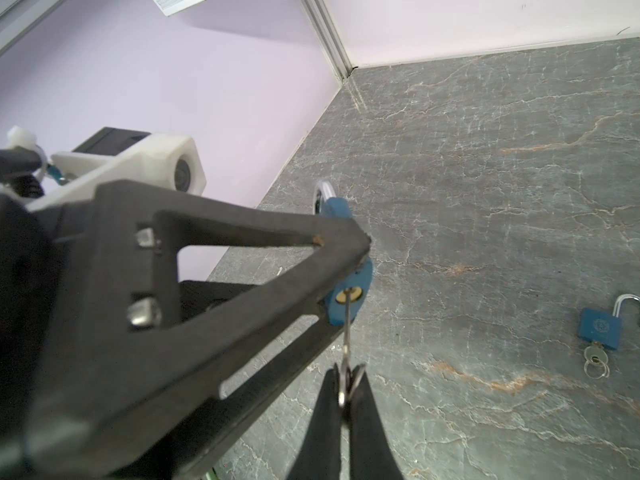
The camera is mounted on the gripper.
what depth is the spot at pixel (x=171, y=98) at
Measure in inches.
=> around 19.0 inches
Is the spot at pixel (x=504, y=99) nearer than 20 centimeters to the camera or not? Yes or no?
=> no
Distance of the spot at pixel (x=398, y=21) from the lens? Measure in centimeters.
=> around 51.7 centimeters
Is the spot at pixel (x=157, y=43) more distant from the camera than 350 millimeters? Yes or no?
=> yes
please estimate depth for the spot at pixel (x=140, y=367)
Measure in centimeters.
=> around 5.4 centimeters
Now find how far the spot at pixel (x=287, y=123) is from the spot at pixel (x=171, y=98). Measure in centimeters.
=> around 23.5 centimeters
